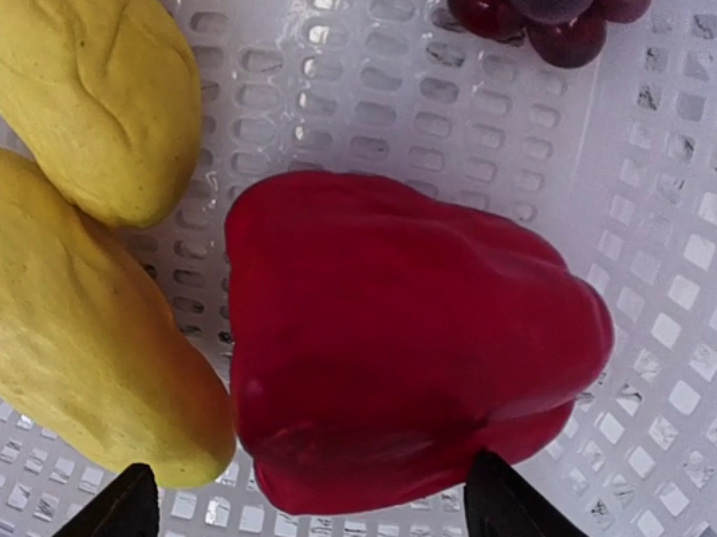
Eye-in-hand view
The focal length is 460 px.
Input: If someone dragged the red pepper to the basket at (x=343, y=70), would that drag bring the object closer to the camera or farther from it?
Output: farther
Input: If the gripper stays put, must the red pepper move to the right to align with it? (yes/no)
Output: no
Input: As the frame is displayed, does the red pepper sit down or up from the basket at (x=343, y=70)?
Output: down
